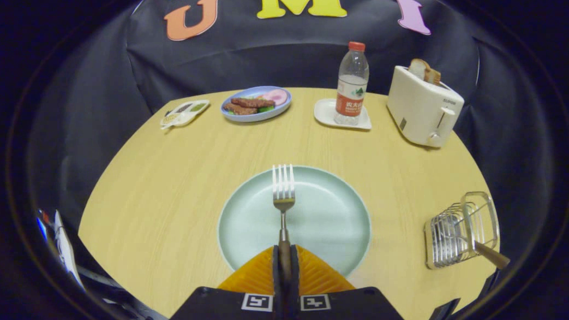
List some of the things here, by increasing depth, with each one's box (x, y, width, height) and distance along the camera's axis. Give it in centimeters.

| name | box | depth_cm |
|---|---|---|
| light green plate | [217, 166, 154, 110] | 24.5 |
| plastic water bottle | [334, 42, 35, 83] | 27.5 |
| white square plate | [314, 98, 58, 32] | 43.3 |
| blue oval plate | [220, 86, 71, 36] | 51.2 |

